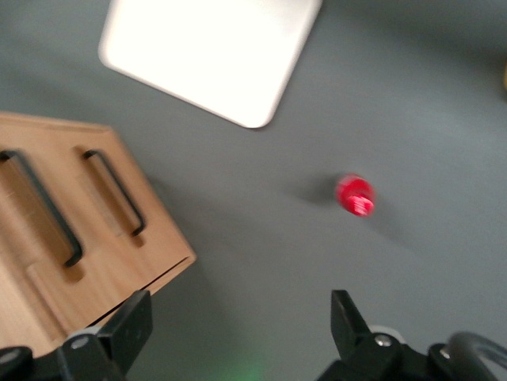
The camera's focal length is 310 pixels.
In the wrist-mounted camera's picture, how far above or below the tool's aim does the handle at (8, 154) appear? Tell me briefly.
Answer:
Approximately 69mm up.
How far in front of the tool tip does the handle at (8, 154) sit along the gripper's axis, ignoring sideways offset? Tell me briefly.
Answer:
About 234mm, forward only.
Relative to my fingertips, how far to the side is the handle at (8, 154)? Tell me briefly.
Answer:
That's 304mm to the left.
